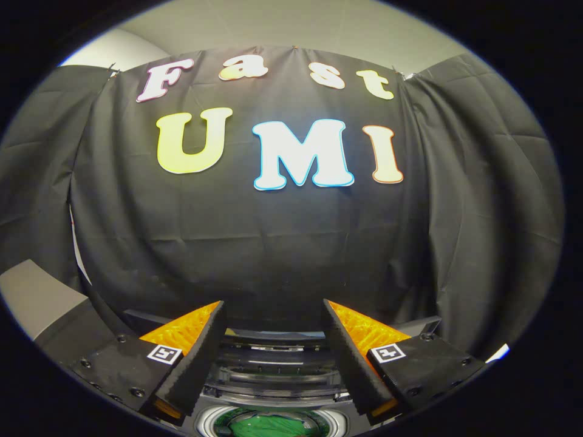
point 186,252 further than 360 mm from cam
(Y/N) Y.
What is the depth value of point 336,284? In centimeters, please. 74.8 cm.
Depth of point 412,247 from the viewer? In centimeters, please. 74.8 cm.
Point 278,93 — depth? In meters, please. 0.703 m.
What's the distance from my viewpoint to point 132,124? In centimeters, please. 57.7 cm.
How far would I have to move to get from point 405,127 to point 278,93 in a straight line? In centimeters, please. 63.4 cm.
